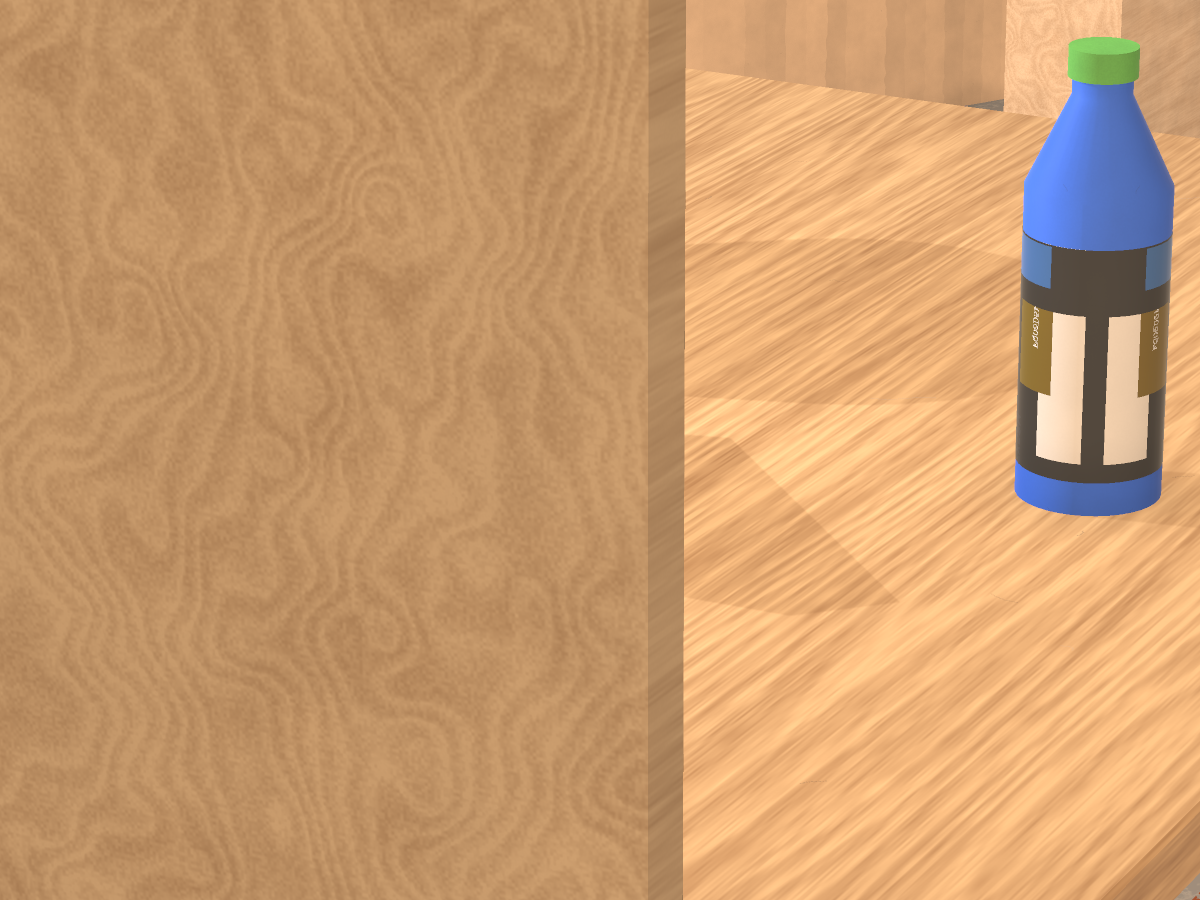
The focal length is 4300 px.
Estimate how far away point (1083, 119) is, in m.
1.81
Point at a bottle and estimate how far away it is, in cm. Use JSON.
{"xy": [1095, 298], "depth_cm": 181.4}
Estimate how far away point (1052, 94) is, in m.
4.40
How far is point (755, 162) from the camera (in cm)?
236.5
